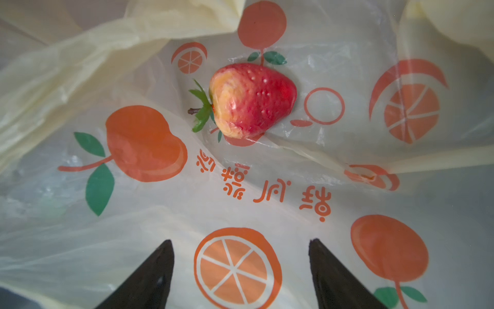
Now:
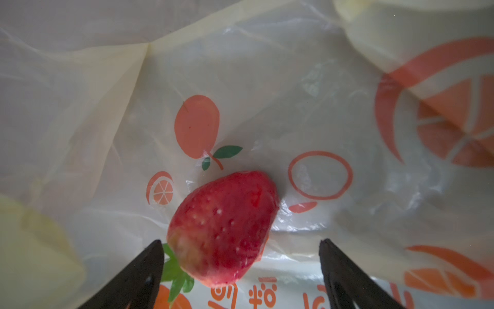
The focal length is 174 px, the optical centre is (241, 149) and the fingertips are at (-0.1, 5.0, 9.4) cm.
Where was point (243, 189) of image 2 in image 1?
[282, 82]
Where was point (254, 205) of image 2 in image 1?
[282, 97]
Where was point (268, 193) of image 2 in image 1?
[290, 98]
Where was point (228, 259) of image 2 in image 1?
[256, 111]
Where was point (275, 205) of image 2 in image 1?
[290, 108]
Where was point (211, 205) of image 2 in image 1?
[262, 73]
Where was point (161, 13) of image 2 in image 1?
out of view
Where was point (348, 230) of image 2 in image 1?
[322, 147]
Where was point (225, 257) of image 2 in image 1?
[256, 108]
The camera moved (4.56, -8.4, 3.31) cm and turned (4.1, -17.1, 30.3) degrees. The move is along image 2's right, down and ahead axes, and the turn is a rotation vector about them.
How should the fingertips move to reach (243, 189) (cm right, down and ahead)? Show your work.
Same point in image 1: (282, 82)
Lens distortion: small
Without the rotation = (282, 82) rotated by (-4.1, 17.1, -30.3) degrees = (297, 64)
Parallax in y = 64 - 189 = -125 px
Pixels from centre = 64 - 149 = -85 px
Depth = (focal length * move down - pixels from centre * move ahead) / parallax = (174 * (-8.4) - (-85) * 3.31) / (-125) = (-1461.6 - (-281.35)) / (-125) = -1180.25 / (-125) = 9.4 cm
Right of the camera = (x - centre x) * depth / focal length = (243 - 241) * 9.4 / 174 = 0.1 cm
Down from the camera = (y - centre y) * depth / focal length = (189 - 149) * 9.4 / 174 = 2.2 cm
From the fingertips = (right, down, depth) - fingertips = (0.1, 2.2, 9.4) - (-0.1, 5.0, 9.4) = (0.2, -2.8, 0.0) cm
Is that point where the fingertips would close? no
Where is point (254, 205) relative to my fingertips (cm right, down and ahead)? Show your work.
Same point in image 1: (282, 97)
Lens distortion: small
Without the rotation = (282, 97) rotated by (-4.1, 17.1, -30.3) degrees = (305, 77)
Parallax in y = 77 - 205 = -128 px
Pixels from centre = 77 - 149 = -72 px
Depth = (focal length * move down - pixels from centre * move ahead) / parallax = (174 * (-8.4) - (-72) * 3.31) / (-128) = (-1461.6 - (-238.32)) / (-128) = -1223.28 / (-128) = 9.6 cm
Right of the camera ~ 0.7 cm
Down from the camera ~ 2.9 cm
From the fingertips = (right, down, depth) - fingertips = (0.7, 2.9, 9.6) - (-0.1, 5.0, 9.4) = (0.8, -2.1, 0.2) cm
Is that point where the fingertips would close? no
